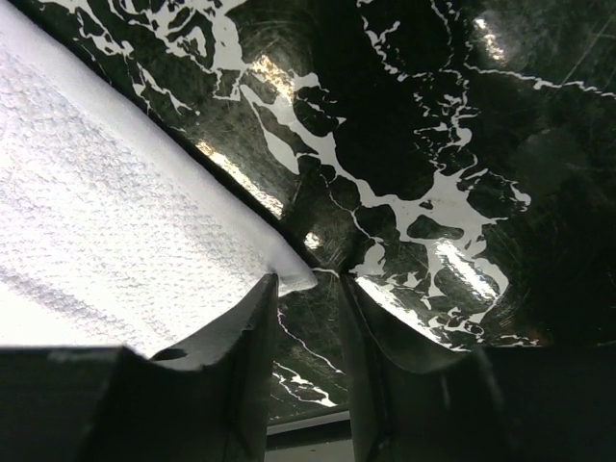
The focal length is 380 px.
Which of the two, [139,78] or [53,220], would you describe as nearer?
[139,78]

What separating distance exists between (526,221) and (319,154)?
6.7cm

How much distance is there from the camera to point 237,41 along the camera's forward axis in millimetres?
94

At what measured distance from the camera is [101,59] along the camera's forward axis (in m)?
0.104

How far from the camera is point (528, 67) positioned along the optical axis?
0.086m

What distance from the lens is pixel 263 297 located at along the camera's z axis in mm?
117

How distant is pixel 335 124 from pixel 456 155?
0.035m

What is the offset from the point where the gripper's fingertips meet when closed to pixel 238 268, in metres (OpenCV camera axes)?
(-0.028, -0.006, 0.005)

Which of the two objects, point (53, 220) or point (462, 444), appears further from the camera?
point (53, 220)

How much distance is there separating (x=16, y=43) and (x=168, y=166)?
5.1cm

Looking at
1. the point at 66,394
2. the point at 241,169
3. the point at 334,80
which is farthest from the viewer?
the point at 241,169

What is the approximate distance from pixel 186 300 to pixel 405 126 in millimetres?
129

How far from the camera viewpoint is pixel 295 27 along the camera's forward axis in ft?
0.295

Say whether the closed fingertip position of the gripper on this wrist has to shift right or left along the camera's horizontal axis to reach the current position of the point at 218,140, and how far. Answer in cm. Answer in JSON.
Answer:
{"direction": "left", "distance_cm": 2.7}

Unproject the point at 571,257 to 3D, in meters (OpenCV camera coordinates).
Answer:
(0.084, 0.007, 0.121)

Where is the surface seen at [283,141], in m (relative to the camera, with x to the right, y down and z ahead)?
(-0.008, -0.028, 0.112)

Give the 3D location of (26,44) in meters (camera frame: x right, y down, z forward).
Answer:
(-0.080, -0.054, 0.105)

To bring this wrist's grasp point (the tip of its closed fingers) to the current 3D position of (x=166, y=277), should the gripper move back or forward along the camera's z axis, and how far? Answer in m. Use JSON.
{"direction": "forward", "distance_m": 0.019}

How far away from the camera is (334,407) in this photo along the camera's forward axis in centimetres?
23.4

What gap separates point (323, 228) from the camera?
133mm

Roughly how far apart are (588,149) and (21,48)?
158 mm

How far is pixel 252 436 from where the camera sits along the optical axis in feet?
0.287

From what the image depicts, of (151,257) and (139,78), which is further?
(151,257)

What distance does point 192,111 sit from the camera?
0.110 meters

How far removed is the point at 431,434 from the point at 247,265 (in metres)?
0.113

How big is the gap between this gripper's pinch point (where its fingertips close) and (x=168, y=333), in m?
0.096

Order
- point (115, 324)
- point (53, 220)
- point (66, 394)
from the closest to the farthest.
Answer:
point (66, 394) < point (53, 220) < point (115, 324)
